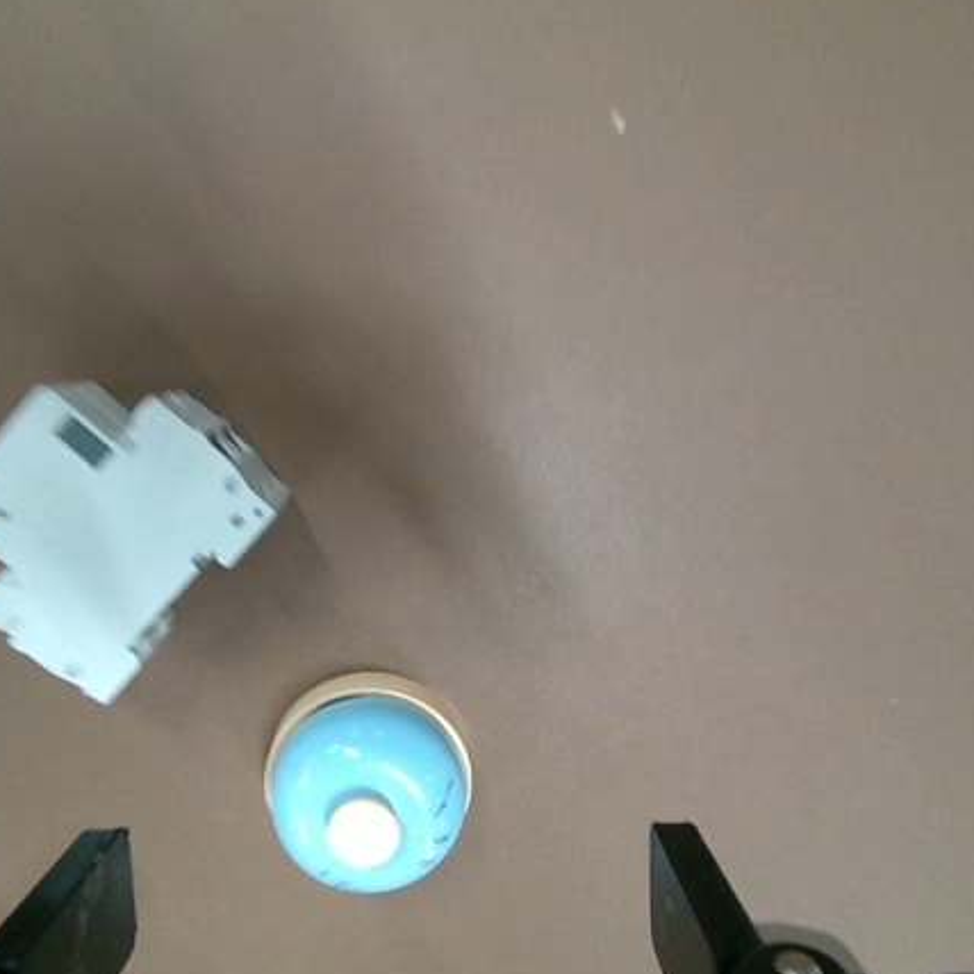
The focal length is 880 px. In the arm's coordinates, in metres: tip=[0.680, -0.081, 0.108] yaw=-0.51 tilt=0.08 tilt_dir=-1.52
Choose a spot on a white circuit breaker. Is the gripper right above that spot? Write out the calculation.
White circuit breaker: at (103, 504)
Going straight down, the gripper lands at: (394, 644)
Error right in the image ≈ -0.073 m
Error up in the image ≈ 0.053 m
Image right, in the arm's axes = (cos(yaw), sin(yaw)) = (cos(-0.51), sin(-0.51)) = (0.873, -0.488)
Image up, in the arm's axes = (-sin(yaw), cos(yaw)) = (0.488, 0.873)
Move = error right · image right + error up · image up = -0.073 · (0.873, -0.488) + 0.053 · (0.488, 0.873) = (-0.038, 0.082) m
Goal = tip + move = (0.680, -0.081) + (-0.038, 0.082) = (0.642, 0.001) m
Length of the move = √((-0.038)² + 0.082²) = 0.090 m
Lined up (within 0.02 m)? 0.090 ≥ 0.02, so no
